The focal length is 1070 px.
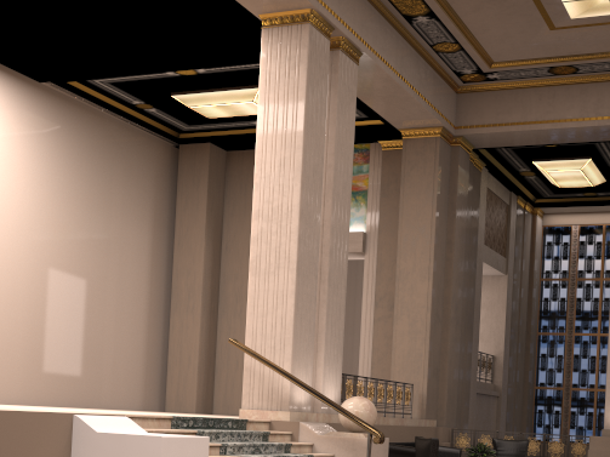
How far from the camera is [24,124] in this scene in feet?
59.0

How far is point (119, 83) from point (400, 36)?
15.8 feet

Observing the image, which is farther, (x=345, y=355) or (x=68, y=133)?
(x=345, y=355)

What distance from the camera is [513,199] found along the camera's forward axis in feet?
81.3

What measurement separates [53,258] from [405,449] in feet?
23.0

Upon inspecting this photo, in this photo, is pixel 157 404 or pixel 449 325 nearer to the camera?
pixel 449 325

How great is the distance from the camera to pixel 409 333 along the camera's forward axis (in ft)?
63.2

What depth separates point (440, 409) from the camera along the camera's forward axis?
19484 millimetres

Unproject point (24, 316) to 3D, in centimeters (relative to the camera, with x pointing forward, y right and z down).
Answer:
(1767, -464, 146)

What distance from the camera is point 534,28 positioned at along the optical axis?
17527 mm

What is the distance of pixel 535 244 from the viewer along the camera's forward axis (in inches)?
1029

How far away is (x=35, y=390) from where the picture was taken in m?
17.8

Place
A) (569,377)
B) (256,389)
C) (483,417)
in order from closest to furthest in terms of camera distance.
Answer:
(256,389) → (483,417) → (569,377)

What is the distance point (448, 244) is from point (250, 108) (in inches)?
173

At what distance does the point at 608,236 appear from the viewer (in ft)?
85.7

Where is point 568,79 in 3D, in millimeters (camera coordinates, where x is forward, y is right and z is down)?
(19467, 4618, -2569)

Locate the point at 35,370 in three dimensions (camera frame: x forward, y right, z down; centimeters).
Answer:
(1784, -454, 237)

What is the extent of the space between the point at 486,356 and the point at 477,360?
165 centimetres

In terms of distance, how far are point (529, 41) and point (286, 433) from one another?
8.24 metres

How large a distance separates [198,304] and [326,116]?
6943 mm

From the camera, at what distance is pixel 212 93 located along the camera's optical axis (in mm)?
18801

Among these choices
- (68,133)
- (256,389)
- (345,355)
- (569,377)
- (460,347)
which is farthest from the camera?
(345,355)

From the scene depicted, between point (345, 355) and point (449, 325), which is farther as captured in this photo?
point (345, 355)
